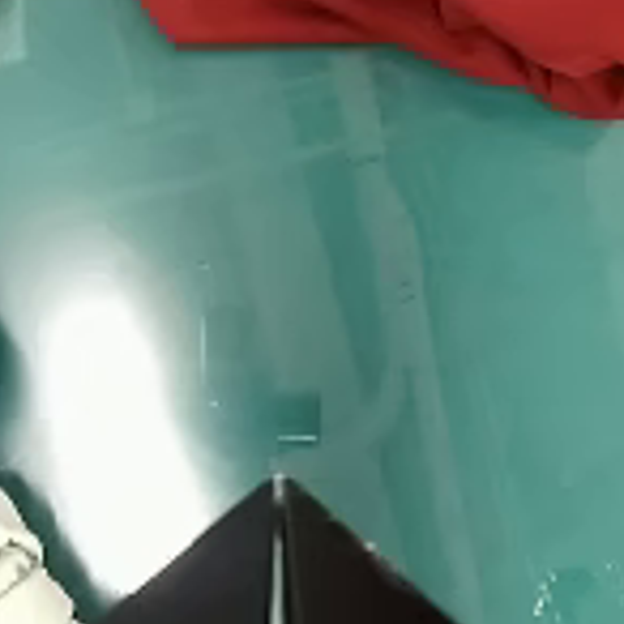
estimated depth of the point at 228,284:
0.44 m.
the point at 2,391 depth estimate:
0.43 m.
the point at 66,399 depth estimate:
0.43 m.
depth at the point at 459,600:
0.43 m.
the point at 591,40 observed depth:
0.40 m.
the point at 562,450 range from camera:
0.44 m.
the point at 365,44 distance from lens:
0.44 m.
